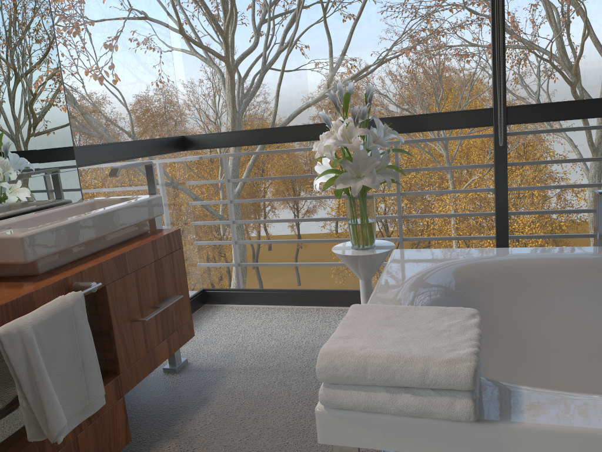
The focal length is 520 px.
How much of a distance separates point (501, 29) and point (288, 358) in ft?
6.22

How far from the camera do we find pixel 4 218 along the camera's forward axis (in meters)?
1.91

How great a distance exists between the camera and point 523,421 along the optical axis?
99 centimetres

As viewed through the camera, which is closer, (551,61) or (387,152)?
(387,152)

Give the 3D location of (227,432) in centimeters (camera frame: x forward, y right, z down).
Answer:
(193, -27, 78)

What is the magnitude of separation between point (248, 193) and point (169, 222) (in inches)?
1909

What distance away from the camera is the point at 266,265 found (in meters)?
7.50

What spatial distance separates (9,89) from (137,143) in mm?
847

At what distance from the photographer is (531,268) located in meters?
2.01

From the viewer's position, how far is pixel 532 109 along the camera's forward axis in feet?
8.50

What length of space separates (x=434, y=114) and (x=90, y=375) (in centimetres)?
206

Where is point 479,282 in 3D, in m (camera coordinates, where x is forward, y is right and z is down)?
(2.01, 0.69, 0.24)

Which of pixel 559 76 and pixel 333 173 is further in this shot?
pixel 559 76

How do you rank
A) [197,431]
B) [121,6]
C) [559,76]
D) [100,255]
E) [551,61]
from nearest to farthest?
[100,255], [197,431], [559,76], [121,6], [551,61]

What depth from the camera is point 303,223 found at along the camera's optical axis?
17.0 ft

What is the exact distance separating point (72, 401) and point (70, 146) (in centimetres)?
120

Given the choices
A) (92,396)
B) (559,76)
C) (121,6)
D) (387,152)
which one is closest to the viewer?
(92,396)

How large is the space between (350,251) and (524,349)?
34.3 inches

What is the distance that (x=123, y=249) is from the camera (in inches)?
73.9

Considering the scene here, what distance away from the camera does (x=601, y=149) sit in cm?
1395

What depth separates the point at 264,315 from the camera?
10.1 feet

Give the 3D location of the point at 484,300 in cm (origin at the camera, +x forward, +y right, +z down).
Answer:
(199, 70, 30)
